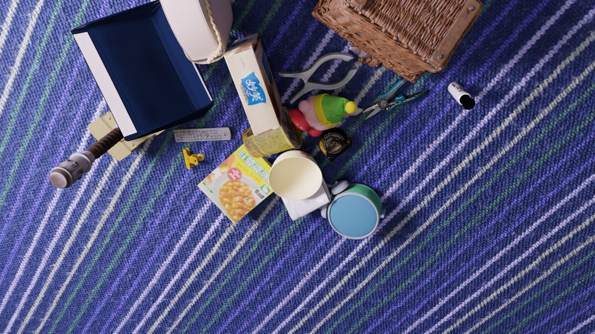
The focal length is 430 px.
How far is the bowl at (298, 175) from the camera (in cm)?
96.1
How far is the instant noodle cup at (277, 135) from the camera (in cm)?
93.8
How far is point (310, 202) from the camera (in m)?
0.99
